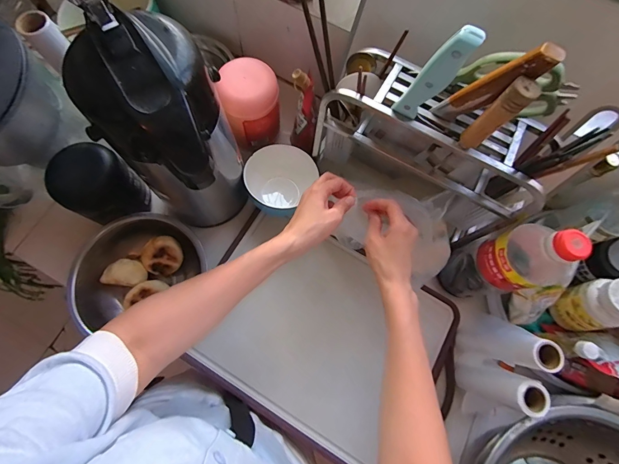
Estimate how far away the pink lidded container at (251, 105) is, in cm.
59.6
